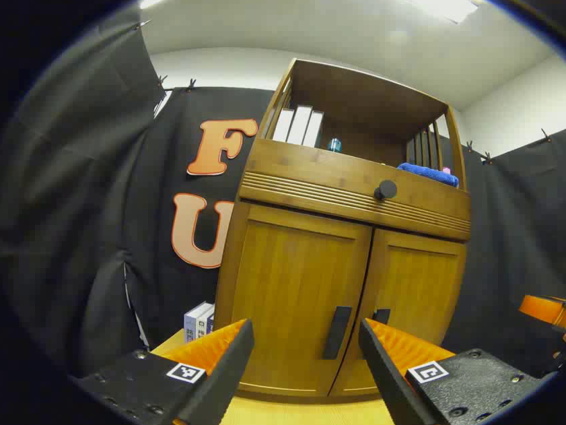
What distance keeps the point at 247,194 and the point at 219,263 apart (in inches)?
20.34

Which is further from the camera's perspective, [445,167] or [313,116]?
[445,167]

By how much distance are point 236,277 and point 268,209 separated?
0.159 m

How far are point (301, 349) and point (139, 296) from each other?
865 millimetres

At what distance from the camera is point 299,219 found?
0.411m

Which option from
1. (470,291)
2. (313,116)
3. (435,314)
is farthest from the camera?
(470,291)

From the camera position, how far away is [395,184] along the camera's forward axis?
42.7 cm

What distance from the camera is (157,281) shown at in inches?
33.36

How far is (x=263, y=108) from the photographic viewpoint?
3.096 ft

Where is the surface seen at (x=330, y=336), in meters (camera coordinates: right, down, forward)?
(0.082, 0.265, 0.337)

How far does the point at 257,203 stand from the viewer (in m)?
0.422

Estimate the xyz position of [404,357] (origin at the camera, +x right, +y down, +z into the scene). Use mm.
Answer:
(60, 87, 74)

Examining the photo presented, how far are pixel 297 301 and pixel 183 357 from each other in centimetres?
33.5

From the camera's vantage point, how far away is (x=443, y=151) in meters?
0.896

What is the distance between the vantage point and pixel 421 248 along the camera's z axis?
0.397 metres

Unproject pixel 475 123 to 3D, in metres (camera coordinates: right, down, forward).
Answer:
(1.991, -1.118, 1.397)

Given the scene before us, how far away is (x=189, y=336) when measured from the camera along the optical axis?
48.2 centimetres

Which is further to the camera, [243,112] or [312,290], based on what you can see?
[243,112]

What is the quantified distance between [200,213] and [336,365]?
765 mm

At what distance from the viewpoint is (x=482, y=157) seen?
0.860m

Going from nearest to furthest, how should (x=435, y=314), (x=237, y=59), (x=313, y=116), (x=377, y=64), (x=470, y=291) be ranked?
1. (x=435, y=314)
2. (x=313, y=116)
3. (x=470, y=291)
4. (x=237, y=59)
5. (x=377, y=64)

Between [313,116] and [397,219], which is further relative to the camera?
[313,116]

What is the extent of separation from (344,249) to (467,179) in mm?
1019
